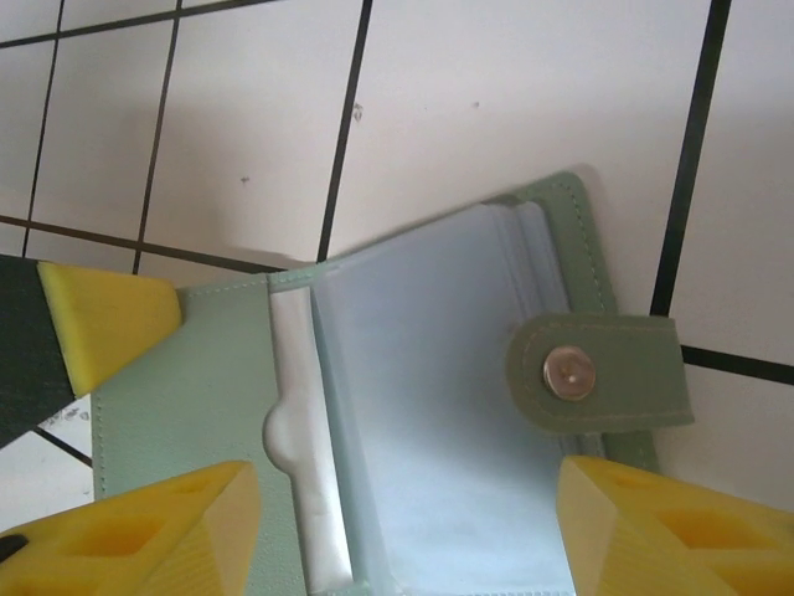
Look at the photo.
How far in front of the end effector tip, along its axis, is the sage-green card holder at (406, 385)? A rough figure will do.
~4 cm
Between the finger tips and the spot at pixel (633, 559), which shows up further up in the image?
the finger tips
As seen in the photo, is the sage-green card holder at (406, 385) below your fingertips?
no
